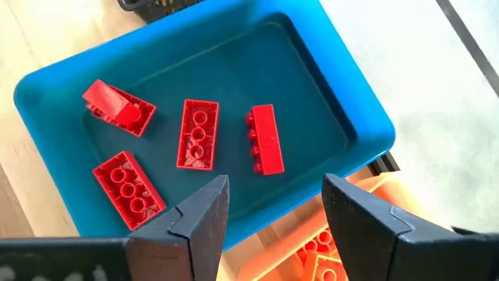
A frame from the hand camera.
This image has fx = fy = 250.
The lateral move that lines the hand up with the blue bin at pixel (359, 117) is 97 mm right.
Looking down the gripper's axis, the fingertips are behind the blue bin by 156 mm.
